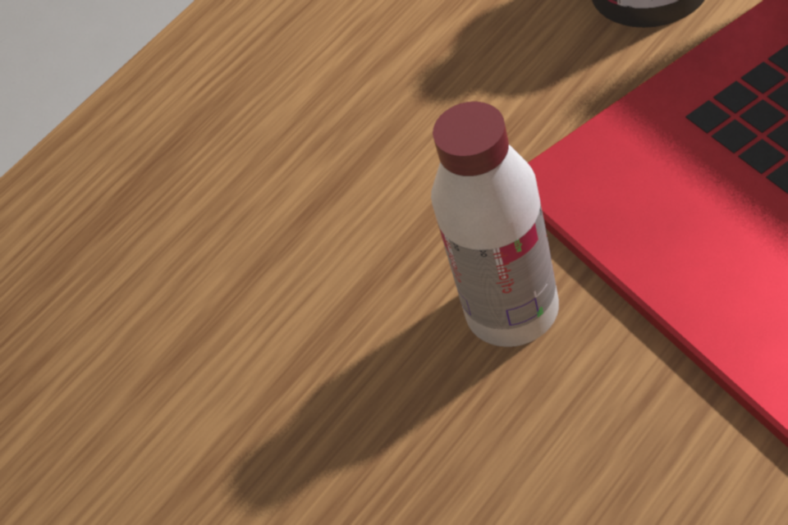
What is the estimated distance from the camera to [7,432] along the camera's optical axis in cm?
65.1

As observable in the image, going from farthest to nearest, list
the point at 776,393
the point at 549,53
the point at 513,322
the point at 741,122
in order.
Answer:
the point at 549,53, the point at 741,122, the point at 513,322, the point at 776,393

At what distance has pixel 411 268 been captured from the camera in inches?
25.97

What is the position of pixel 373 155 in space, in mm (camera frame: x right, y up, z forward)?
(-12, 59, 712)

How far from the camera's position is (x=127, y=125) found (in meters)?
0.768

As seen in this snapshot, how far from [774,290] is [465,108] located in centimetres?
17.3

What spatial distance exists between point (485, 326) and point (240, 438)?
0.129 metres

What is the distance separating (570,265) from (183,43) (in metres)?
0.305

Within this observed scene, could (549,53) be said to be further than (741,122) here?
Yes

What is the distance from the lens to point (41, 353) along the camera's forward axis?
677 mm

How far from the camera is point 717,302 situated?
59.5 cm

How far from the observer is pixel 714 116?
0.661 metres

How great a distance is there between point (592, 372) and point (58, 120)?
1.503 metres

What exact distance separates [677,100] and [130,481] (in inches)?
13.28

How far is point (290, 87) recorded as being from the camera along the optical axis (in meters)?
0.758

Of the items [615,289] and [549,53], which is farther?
[549,53]

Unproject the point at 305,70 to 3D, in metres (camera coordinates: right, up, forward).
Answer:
(-0.052, 0.113, 0.764)

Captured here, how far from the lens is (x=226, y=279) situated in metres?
0.681

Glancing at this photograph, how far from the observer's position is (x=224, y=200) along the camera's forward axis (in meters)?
0.715

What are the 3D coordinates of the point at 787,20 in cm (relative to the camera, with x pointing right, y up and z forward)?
(21.0, 13.0, 69.1)

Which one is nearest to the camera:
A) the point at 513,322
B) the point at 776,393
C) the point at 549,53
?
the point at 776,393

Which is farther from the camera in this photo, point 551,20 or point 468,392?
point 551,20

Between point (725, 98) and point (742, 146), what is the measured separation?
34mm
